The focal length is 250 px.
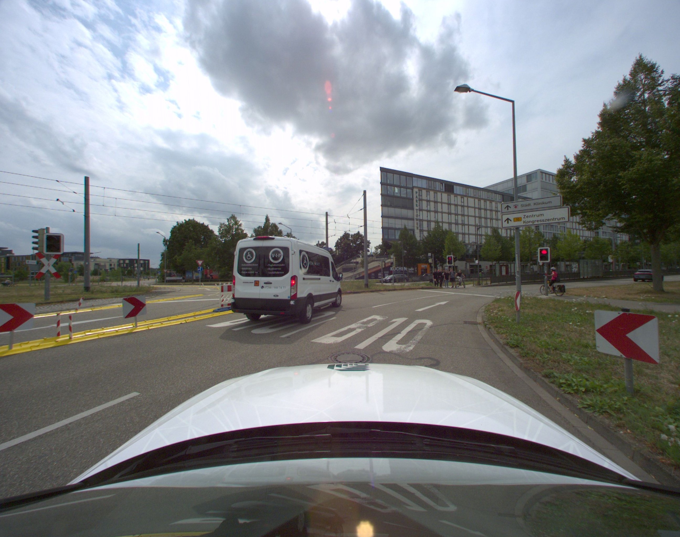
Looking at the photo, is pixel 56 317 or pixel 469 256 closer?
pixel 56 317

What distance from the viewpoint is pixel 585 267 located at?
1453 inches

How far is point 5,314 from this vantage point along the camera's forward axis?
4.63 m

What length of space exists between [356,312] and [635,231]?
20207 millimetres

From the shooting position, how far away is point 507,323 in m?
6.57

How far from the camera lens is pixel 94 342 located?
225 inches

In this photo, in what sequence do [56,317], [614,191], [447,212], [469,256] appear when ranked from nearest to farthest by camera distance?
1. [56,317]
2. [614,191]
3. [469,256]
4. [447,212]

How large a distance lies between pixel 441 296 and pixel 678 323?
31.8ft

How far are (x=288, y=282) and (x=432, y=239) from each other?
53.7 m

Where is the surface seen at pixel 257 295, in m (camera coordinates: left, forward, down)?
(2.27, 6.64, 0.75)

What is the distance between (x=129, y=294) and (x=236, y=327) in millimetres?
17697

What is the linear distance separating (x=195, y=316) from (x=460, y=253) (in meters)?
40.6

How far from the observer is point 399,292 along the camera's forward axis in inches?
754

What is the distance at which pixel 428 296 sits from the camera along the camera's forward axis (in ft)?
53.4

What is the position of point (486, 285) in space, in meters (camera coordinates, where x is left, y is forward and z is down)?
(-14.48, 25.95, 1.88)

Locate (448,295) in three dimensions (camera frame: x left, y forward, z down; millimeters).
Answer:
(-6848, 16806, 1867)

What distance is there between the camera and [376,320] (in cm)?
832

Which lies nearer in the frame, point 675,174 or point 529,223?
point 529,223

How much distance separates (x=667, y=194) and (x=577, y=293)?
684 cm

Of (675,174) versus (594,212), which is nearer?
(675,174)

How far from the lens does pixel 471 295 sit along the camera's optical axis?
17.1 meters

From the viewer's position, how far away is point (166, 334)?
6.53m

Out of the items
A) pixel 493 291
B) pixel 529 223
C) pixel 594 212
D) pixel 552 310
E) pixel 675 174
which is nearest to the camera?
pixel 552 310
